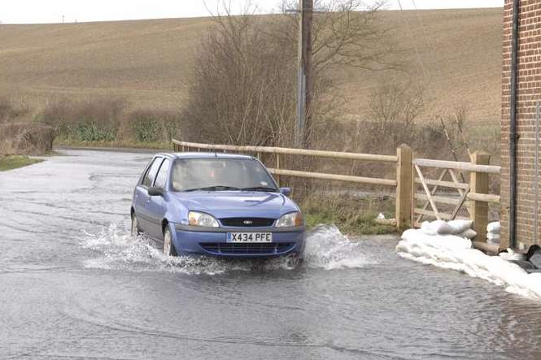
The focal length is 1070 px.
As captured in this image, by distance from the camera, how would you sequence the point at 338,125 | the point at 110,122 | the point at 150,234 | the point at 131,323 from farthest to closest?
the point at 110,122, the point at 338,125, the point at 150,234, the point at 131,323

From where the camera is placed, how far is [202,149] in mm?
25997

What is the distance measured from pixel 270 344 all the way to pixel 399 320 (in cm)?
163

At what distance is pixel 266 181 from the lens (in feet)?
47.5

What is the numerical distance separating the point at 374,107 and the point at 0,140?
20332 mm

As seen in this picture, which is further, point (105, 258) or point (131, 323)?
point (105, 258)

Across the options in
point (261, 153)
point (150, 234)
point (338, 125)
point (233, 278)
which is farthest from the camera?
point (338, 125)

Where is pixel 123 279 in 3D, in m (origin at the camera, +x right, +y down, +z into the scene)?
(-1.62, 1.10, 11.81)

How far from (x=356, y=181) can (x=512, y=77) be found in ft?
15.1

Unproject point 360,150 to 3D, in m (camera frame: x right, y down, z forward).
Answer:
(2.52, -0.82, 29.96)

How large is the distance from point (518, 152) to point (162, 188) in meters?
4.73

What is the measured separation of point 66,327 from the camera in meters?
8.96

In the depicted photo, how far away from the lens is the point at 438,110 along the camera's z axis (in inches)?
2435

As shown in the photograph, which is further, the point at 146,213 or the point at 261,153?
the point at 261,153

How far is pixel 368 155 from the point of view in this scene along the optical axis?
18210 mm

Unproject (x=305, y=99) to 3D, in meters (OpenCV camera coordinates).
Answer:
(0.73, -1.68, 22.36)

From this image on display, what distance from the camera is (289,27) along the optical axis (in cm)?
3757

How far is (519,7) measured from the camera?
46.1 ft

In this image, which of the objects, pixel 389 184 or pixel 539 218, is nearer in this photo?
pixel 539 218

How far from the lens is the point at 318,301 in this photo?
1049cm

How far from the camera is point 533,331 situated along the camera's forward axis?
9054mm

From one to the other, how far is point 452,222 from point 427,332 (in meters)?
6.52

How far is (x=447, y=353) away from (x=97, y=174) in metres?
26.0
